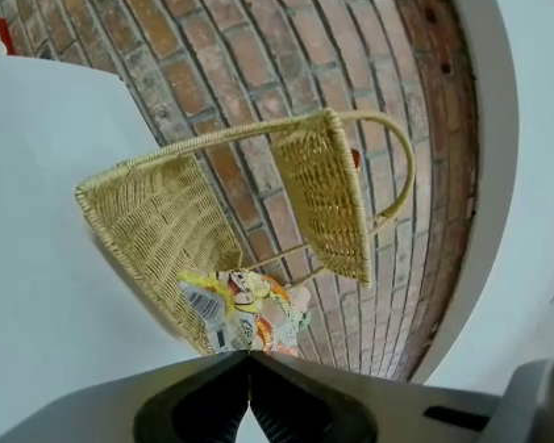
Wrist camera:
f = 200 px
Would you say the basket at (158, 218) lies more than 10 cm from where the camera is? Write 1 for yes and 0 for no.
1
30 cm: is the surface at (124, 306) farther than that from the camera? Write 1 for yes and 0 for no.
0
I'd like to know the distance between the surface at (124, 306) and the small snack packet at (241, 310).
~13.3 cm
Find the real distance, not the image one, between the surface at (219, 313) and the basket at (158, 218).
~17.9 cm
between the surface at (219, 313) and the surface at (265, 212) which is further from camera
the surface at (265, 212)
